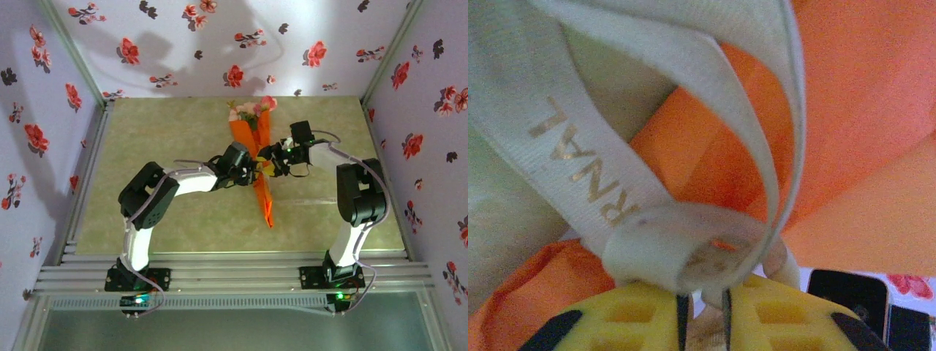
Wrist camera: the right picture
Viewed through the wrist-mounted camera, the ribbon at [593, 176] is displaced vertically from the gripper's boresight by 35 mm up.
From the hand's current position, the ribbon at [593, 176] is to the left.
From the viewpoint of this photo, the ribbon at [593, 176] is 75 mm away.
